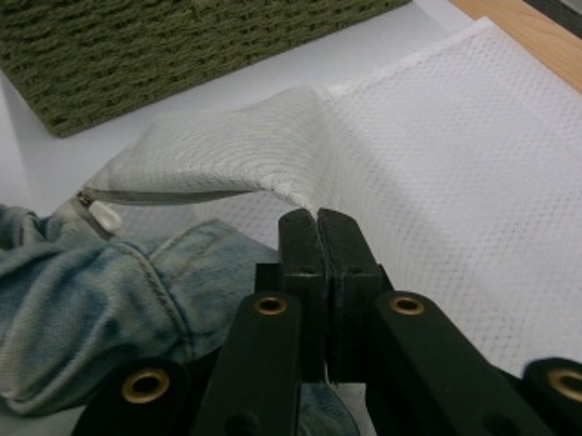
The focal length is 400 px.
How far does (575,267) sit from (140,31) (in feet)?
1.142

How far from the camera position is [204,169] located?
0.501 feet

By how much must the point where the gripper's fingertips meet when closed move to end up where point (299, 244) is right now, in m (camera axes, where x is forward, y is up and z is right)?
(-0.022, 0.000, -0.004)

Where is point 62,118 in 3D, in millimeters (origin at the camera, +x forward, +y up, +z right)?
(315, 81, -186)

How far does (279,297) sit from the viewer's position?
0.243 feet

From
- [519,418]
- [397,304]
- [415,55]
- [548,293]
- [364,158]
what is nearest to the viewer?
[519,418]

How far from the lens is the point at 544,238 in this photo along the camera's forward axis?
0.274m

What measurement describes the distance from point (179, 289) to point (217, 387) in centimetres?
8.1

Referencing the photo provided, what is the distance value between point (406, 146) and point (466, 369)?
0.280 meters

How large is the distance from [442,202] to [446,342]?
24.6 cm

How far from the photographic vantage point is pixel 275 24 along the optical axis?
0.348 m

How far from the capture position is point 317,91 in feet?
1.130

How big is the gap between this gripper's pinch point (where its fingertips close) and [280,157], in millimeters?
52

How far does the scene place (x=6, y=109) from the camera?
0.345 m

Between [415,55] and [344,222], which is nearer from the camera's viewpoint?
[344,222]

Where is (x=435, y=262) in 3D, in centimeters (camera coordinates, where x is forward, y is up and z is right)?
(26.7, -3.0, 9.7)

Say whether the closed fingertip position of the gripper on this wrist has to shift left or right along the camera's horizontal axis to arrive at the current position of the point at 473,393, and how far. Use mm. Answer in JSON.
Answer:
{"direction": "right", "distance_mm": 18}

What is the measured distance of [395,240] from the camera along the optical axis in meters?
0.276

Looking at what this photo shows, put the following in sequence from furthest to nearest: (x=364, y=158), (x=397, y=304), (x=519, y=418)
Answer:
(x=364, y=158) > (x=397, y=304) > (x=519, y=418)

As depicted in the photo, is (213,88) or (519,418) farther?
(213,88)

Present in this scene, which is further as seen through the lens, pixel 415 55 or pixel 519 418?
pixel 415 55

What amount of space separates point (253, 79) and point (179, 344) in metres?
0.288

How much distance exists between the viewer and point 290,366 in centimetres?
5.7

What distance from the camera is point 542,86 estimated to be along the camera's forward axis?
339mm

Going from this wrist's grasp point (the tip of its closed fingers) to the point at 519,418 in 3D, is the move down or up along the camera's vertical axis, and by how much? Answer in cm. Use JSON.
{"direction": "down", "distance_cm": 1.8}

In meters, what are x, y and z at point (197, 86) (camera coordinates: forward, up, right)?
(0.357, 0.120, -0.085)

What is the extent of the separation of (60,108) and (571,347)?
393mm
